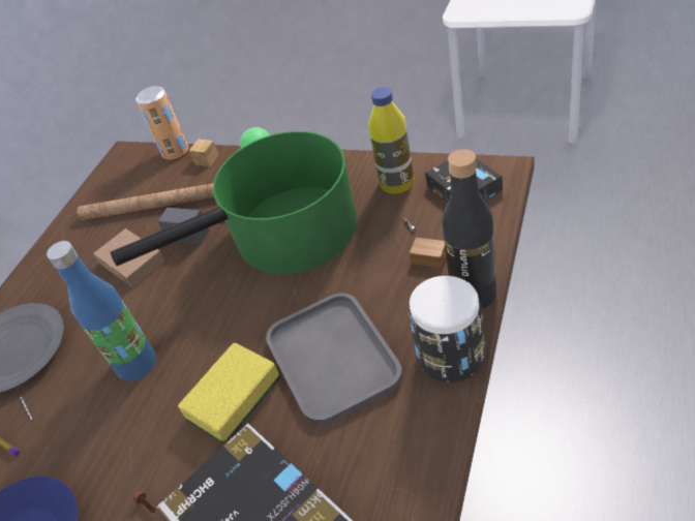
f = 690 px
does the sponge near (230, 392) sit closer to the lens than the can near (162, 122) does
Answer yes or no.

yes

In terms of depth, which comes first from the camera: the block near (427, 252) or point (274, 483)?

point (274, 483)

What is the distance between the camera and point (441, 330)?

approx. 0.78 m

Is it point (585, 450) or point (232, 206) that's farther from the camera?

point (585, 450)

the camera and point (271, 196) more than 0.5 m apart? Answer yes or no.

yes

